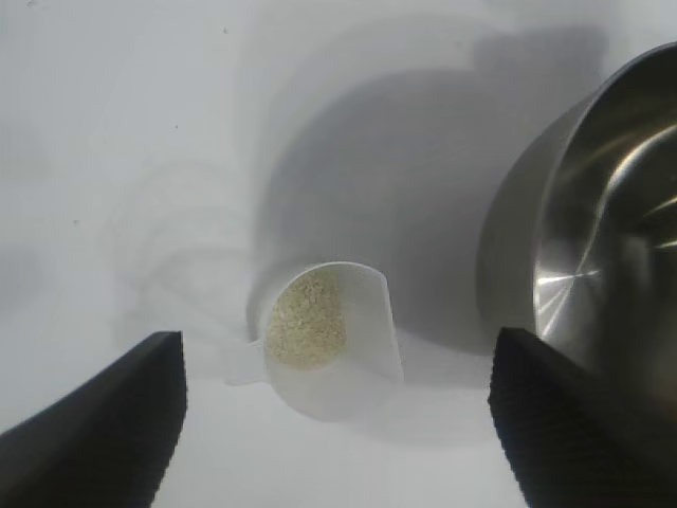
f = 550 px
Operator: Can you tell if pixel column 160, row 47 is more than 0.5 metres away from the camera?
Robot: No.
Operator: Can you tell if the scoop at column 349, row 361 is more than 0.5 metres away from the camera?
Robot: No.
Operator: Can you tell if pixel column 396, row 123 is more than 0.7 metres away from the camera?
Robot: No.
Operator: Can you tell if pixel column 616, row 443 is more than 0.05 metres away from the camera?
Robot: Yes.
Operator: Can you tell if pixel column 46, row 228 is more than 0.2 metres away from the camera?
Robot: Yes.
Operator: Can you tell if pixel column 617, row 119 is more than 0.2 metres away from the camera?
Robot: Yes.
